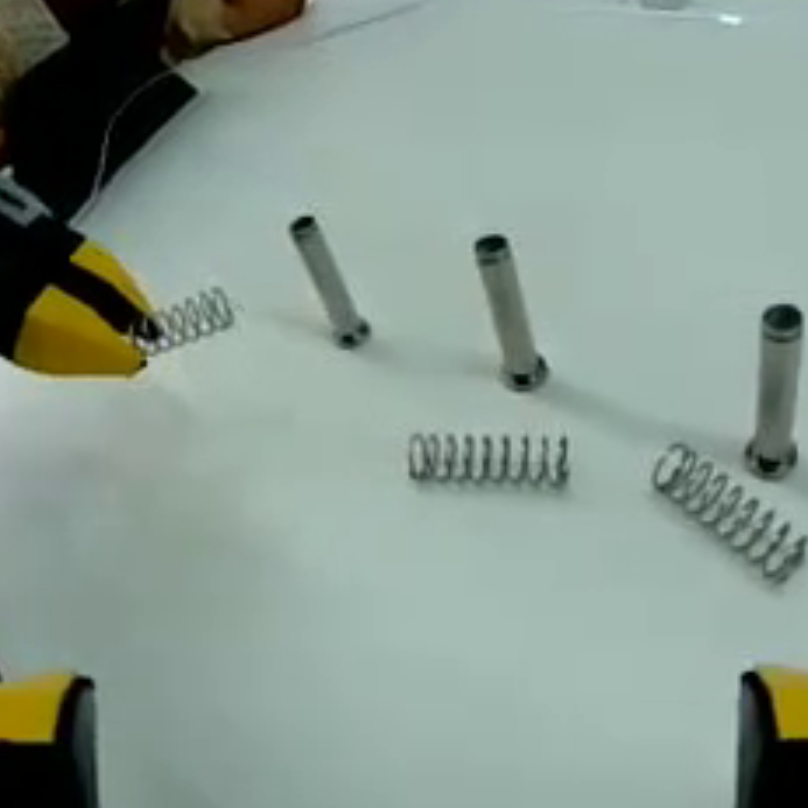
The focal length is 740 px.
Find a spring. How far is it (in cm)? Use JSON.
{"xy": [470, 459], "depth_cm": 23.5}
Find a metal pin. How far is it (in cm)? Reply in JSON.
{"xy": [348, 327], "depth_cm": 30.4}
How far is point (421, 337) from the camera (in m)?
0.298
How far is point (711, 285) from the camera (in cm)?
27.2
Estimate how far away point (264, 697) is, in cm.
19.6
